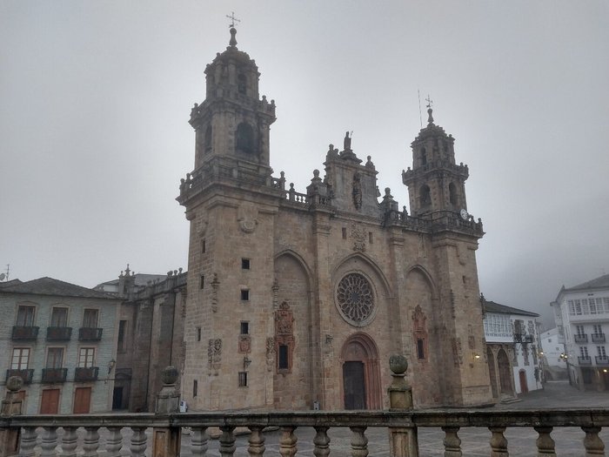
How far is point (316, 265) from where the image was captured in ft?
90.2

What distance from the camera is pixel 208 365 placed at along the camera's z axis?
2142 centimetres

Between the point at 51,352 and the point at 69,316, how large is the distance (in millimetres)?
2576

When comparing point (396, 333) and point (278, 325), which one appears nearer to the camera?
point (278, 325)

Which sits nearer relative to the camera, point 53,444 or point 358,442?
point 358,442

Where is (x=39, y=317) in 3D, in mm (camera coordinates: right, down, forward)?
(-17776, 5954, 30016)

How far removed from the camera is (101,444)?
17.3m

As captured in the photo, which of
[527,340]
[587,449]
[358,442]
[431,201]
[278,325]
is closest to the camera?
[587,449]

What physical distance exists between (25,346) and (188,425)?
88.0 feet

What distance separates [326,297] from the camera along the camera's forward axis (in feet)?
89.0

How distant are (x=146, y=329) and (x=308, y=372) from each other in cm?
1542

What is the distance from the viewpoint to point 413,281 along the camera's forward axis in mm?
33875

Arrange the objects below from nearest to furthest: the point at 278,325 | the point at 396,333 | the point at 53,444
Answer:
1. the point at 53,444
2. the point at 278,325
3. the point at 396,333

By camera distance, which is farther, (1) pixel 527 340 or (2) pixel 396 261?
(1) pixel 527 340

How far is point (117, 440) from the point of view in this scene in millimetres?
8586

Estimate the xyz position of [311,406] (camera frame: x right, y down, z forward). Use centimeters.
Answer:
(37, 1015, 2558)

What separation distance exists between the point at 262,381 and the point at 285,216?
971 centimetres

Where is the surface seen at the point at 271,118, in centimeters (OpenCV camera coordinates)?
(-209, -685, 2794)

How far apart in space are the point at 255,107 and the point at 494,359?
1227 inches

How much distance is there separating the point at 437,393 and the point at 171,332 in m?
19.5

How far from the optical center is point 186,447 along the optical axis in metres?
16.6

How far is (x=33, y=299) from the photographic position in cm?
2989

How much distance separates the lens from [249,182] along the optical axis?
2462 cm
